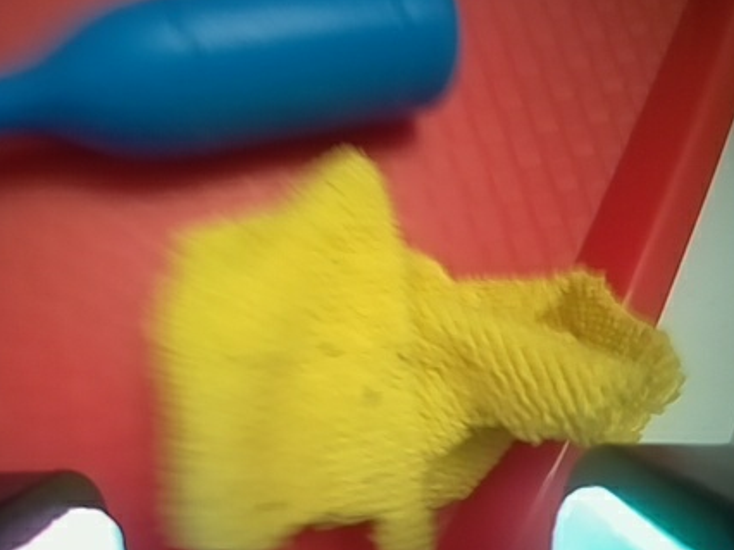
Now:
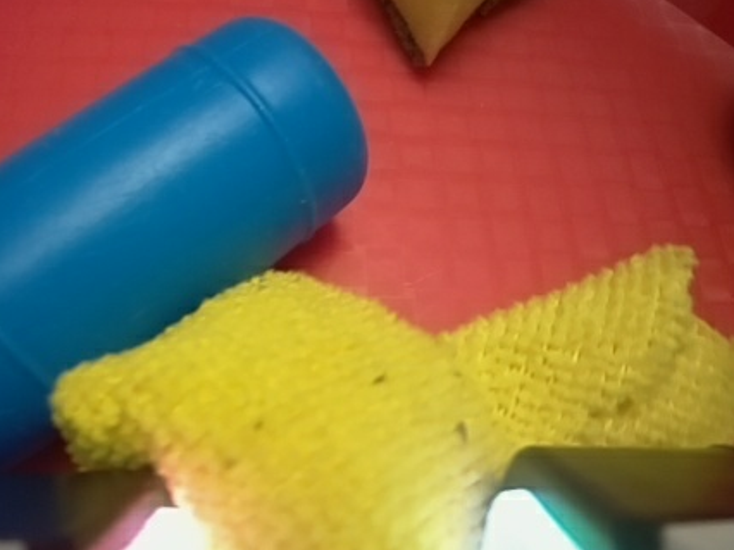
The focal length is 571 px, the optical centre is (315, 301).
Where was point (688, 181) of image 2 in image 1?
out of view
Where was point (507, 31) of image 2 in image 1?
out of view
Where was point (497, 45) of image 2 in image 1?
out of view
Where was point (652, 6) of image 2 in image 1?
out of view
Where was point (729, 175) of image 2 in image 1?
out of view
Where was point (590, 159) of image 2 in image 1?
out of view
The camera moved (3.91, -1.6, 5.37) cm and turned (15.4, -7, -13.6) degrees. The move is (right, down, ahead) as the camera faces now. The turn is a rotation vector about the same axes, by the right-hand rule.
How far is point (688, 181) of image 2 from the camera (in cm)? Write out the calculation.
In image 1: out of view, so can't triangulate
Depth by eye ≈ 11.9 cm
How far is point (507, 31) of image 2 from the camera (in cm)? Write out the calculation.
In image 1: out of view, so can't triangulate
Depth by eye ≈ 12.9 cm
